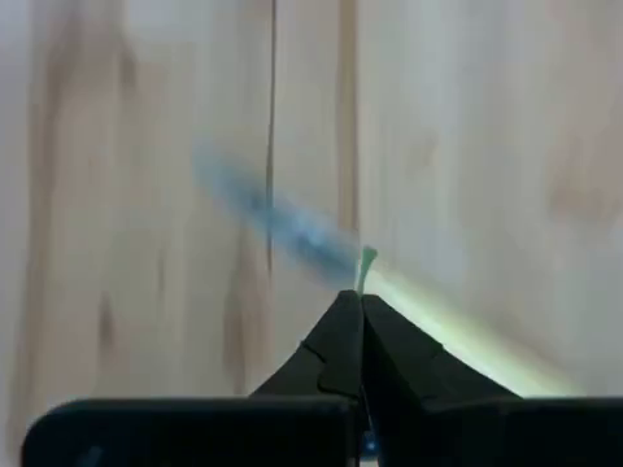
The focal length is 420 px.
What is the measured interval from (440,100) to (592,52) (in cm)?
7.8

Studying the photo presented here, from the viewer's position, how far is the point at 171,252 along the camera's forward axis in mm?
212

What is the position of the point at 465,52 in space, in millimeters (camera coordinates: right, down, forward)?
(78, -92, 211)

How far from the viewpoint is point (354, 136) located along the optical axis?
8.29 inches

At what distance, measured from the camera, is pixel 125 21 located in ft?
0.78

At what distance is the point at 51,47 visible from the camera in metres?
0.24

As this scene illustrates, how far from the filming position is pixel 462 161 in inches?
7.96

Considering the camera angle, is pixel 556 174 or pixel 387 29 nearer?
pixel 556 174

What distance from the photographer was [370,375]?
8.6 cm

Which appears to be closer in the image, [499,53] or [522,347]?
[522,347]

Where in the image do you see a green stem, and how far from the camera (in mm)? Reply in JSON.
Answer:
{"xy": [365, 265], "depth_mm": 197}

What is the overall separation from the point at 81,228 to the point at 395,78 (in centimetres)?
17.9

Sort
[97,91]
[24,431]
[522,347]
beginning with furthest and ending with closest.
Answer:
[97,91]
[24,431]
[522,347]

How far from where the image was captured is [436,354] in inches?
2.79

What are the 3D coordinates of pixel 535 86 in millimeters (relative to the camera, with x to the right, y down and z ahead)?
(111, -73, 204)

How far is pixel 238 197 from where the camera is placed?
0.21 m

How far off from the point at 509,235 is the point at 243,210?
0.13 meters

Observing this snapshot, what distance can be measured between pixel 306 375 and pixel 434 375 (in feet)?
0.06
